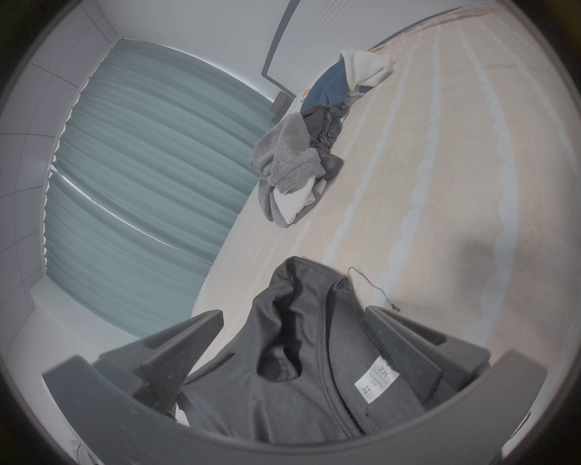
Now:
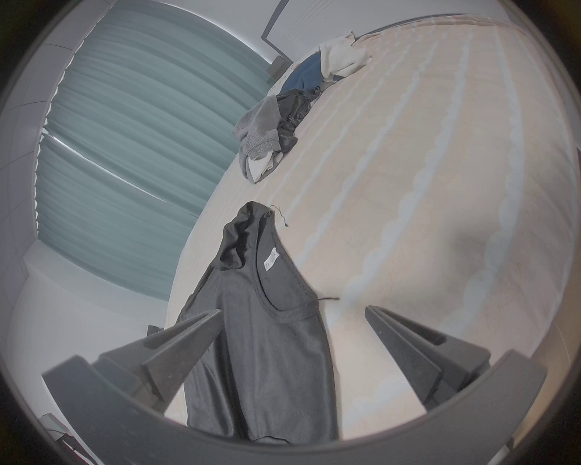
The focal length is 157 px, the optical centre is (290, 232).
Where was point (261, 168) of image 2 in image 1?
[298, 204]
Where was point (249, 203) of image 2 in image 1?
[289, 261]
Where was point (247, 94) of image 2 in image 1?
[253, 135]
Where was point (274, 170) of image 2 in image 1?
[317, 205]
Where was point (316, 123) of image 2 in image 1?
[366, 136]
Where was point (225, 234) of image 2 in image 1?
[256, 315]
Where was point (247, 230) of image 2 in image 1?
[294, 307]
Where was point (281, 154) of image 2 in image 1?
[324, 182]
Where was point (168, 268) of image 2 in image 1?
[181, 318]
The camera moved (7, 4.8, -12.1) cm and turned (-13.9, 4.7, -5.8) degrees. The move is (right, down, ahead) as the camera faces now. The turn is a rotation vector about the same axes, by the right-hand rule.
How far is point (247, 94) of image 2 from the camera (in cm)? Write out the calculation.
Same point in image 1: (253, 135)
Lens distortion: too large to triangulate
Estimated depth ≈ 113.5 cm
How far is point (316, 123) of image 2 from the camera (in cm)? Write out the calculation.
Same point in image 1: (366, 136)
Lens distortion: too large to triangulate
Estimated depth ≈ 31.0 cm
